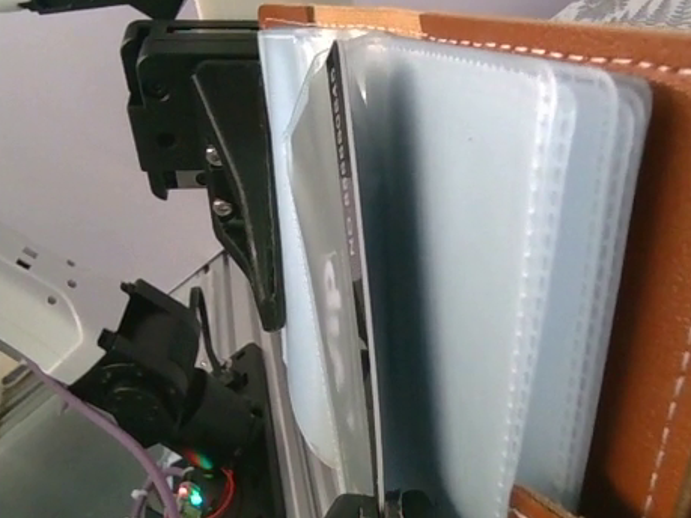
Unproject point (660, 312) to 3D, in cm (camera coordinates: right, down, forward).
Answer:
(3.1, 0.5, 6.2)

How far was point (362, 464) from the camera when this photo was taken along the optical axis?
0.100 meters

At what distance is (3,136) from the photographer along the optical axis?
0.670m

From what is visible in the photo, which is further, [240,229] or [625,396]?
[240,229]

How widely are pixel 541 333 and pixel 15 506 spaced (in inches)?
30.23

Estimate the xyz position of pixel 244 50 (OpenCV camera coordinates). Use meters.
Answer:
(-0.030, -0.062, 0.200)

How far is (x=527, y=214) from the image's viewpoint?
0.215ft

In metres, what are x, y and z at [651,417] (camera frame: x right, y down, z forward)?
(0.032, 0.017, 0.065)

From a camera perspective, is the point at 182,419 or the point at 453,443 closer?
the point at 453,443

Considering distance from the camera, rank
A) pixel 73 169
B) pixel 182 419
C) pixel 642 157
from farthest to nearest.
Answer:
pixel 73 169
pixel 182 419
pixel 642 157

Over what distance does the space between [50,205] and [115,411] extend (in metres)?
0.369

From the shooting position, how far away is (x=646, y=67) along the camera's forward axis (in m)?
0.060

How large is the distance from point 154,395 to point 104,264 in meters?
0.384

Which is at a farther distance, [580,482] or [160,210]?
[160,210]

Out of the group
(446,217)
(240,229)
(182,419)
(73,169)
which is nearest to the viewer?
(446,217)

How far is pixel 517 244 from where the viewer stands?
6.8 cm

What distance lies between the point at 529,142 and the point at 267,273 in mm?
114

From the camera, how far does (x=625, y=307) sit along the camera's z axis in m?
0.066

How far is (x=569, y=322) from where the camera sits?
0.217ft

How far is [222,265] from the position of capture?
0.759 m

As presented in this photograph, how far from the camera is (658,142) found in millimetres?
60

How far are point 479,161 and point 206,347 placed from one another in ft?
1.840

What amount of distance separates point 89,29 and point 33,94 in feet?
0.284
